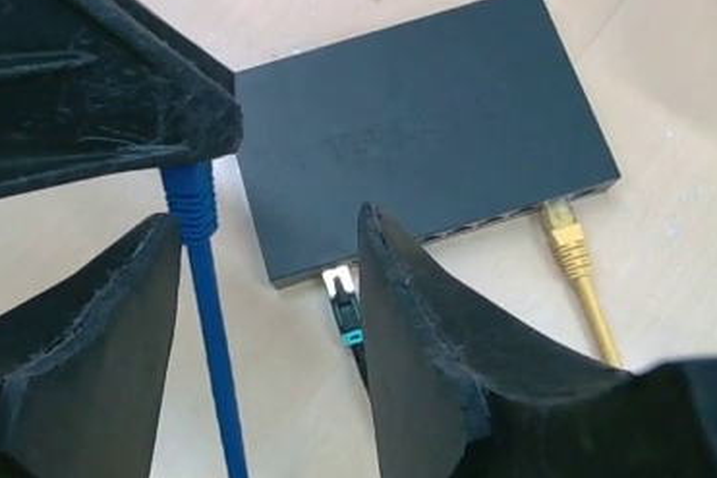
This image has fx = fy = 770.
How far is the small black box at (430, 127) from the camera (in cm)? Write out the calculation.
Real size ≈ 15.5 cm
Edges: (244, 184), (578, 82)
Size in the image = √((578 − 244)² + (184 − 82)²) = 349 px
Depth = focal length × real size / size in the image = 770 × 15.5 / 349 = 34.2 cm
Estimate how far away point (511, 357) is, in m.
0.077
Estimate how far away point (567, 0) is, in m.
0.378
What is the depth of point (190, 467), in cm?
32.4
